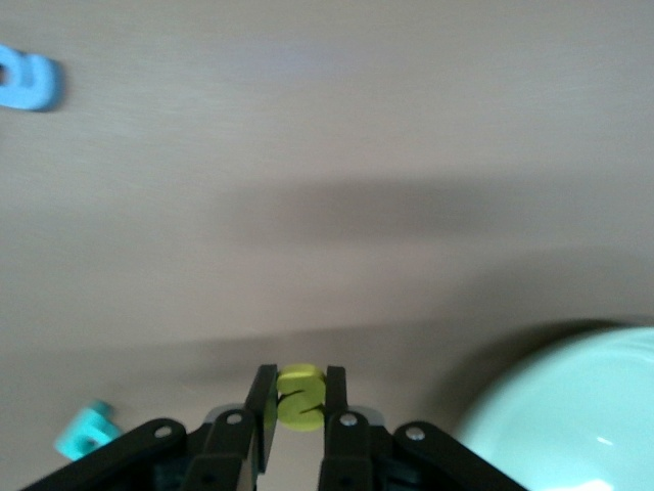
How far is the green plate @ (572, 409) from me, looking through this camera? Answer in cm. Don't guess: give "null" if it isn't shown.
21.5
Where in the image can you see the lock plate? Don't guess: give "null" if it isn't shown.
null
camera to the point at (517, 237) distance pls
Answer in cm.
20.1
